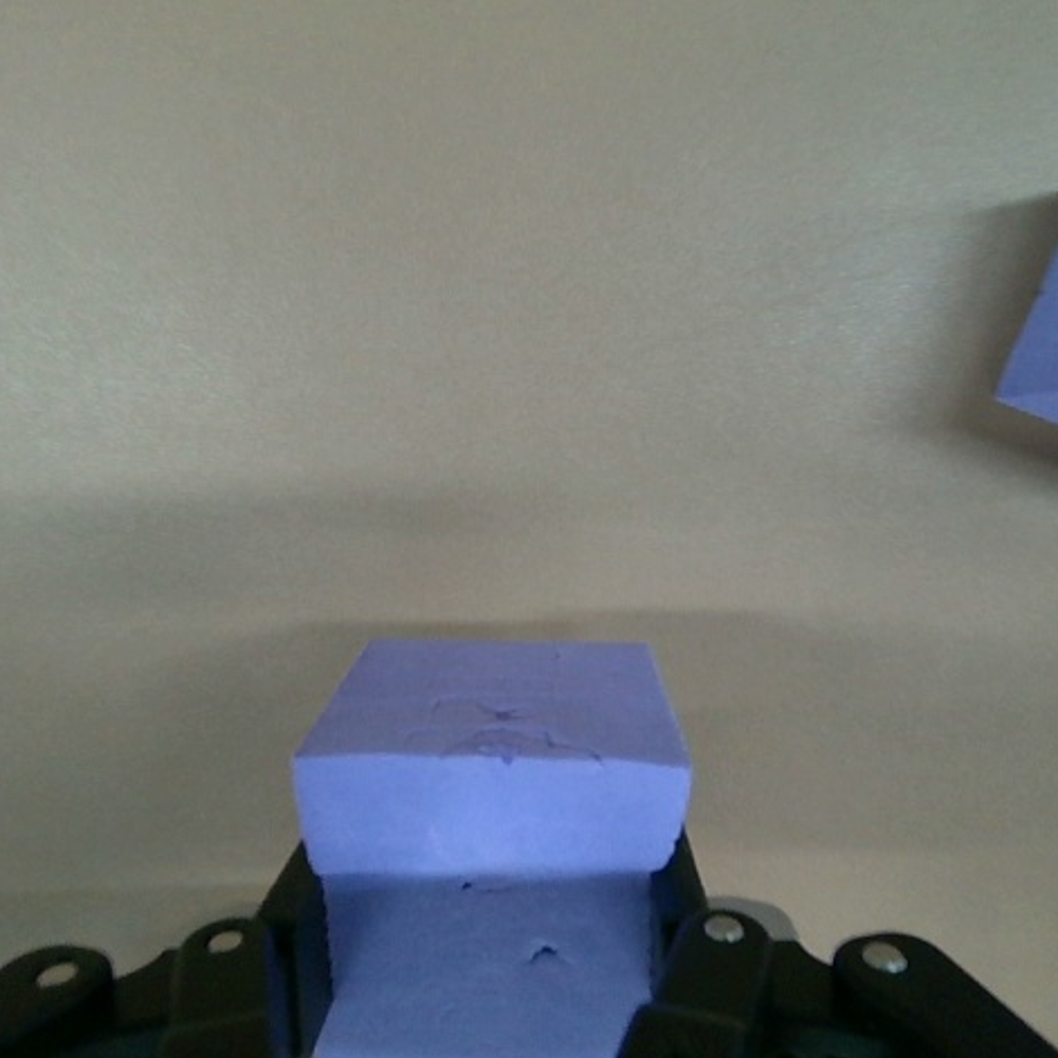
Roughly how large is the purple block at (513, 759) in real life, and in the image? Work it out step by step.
Physical size ≈ 5.8 cm
Edge pixels: (295, 759), (686, 759)
Size in pixels = 686 - 295 = 391 px
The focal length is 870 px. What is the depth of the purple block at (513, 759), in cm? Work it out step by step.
Distance = focal length · physical size / size in pixels = 870 · 5.8 / 391 = 12.9 cm
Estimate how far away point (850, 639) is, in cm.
24.2
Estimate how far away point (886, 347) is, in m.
0.23
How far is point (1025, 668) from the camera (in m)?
0.24
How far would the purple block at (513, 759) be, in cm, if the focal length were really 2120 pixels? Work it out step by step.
Distance = focal length · physical size / size in pixels = 2120 · 5.8 / 391 = 31.4 cm
